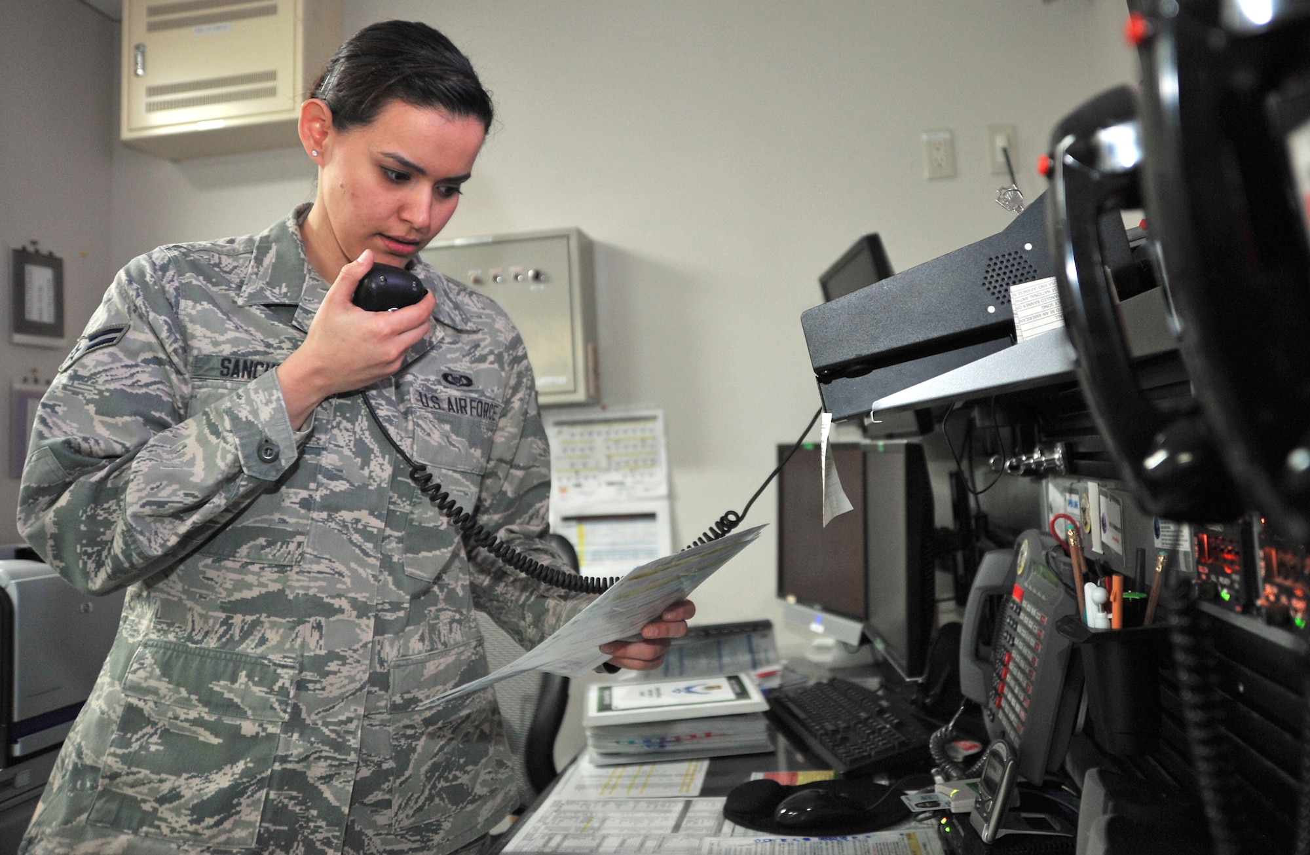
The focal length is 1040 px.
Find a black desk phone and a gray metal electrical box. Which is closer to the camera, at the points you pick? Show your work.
Black desk phone: pixel (1023, 653), depth ≈ 101.1 cm
Gray metal electrical box: pixel (537, 301), depth ≈ 217.6 cm
Depths: 101.1 < 217.6
Answer: black desk phone
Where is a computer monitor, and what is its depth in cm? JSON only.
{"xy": [900, 555], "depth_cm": 141.1}
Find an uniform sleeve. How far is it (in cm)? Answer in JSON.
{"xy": [141, 444], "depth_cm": 108.1}
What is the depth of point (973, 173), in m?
2.15
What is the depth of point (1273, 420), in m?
0.49
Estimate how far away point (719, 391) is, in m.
2.23
